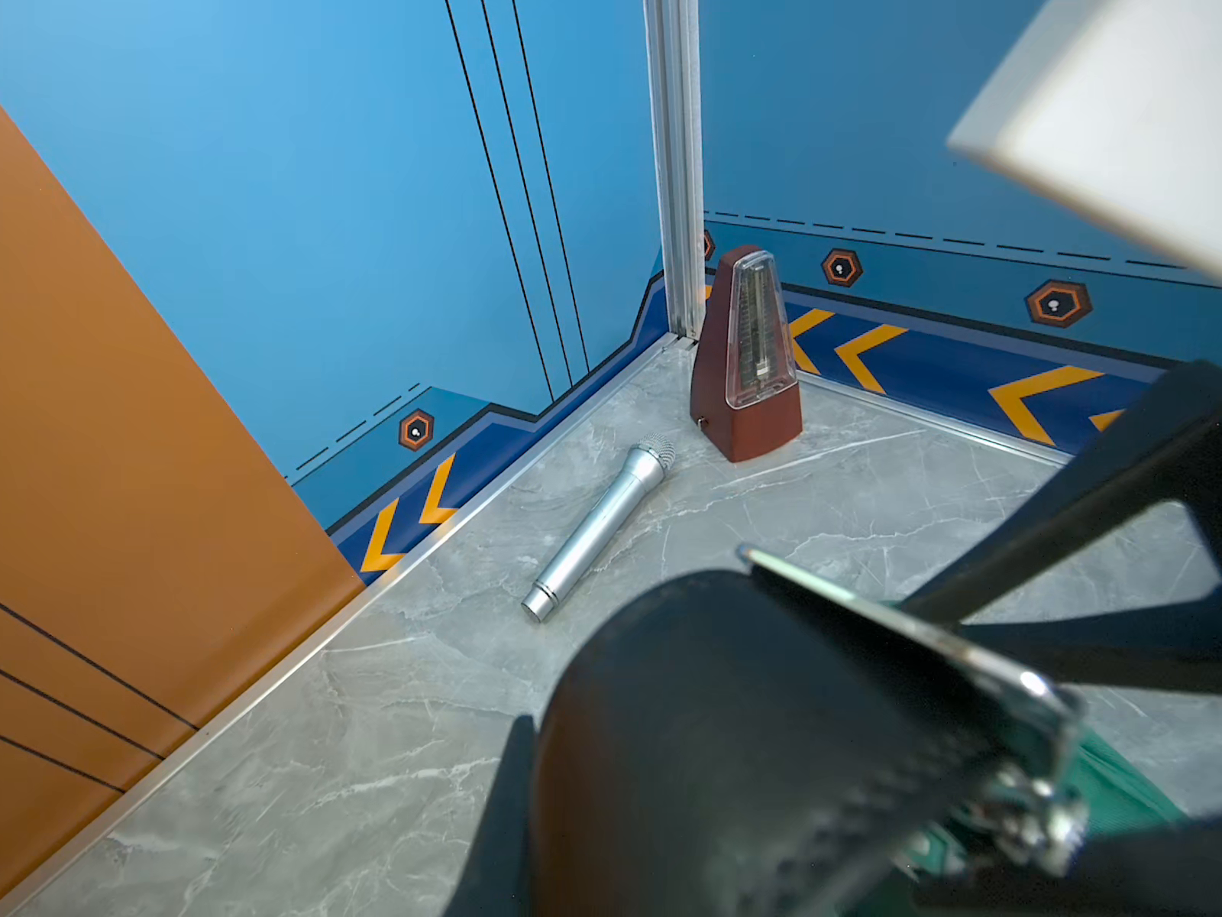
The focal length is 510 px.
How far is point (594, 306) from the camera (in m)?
0.701
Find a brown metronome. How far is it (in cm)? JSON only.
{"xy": [745, 390], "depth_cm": 54.5}
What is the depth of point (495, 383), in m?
0.629
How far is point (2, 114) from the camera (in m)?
0.301
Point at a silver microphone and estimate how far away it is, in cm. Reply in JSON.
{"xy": [649, 456], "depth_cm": 55.8}
